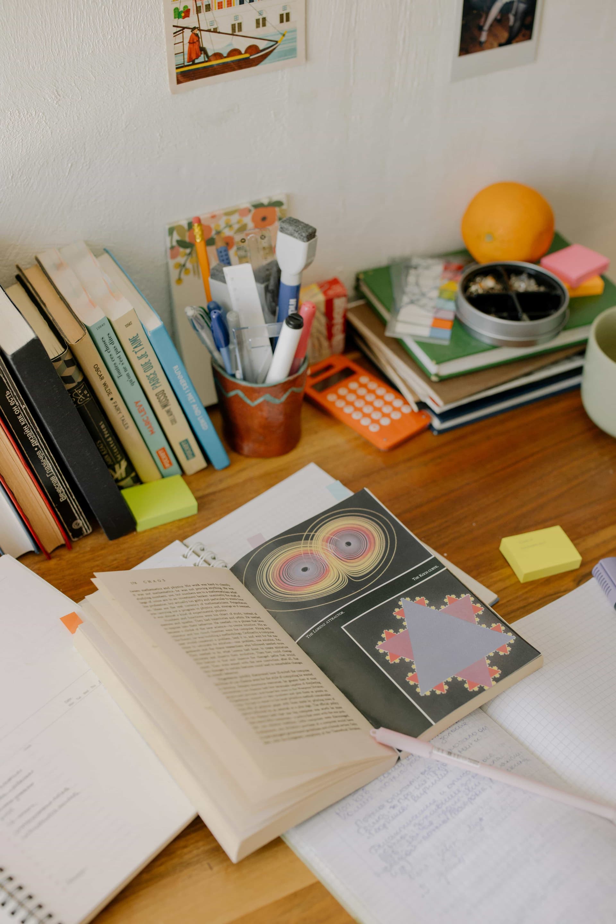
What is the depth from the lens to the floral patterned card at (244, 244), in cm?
90.7
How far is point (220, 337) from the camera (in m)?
0.813
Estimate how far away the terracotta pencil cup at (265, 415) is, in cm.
88.8
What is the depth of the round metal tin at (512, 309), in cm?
97.7
